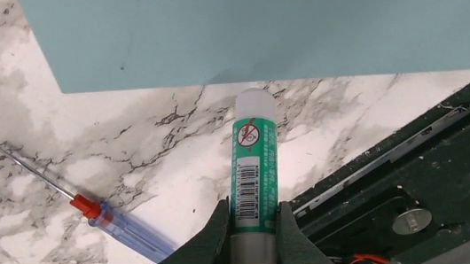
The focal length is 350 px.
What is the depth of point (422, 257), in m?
0.306
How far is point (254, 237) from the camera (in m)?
0.127
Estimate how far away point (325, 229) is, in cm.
26.6
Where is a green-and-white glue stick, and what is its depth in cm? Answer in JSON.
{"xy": [254, 132], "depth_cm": 14.2}
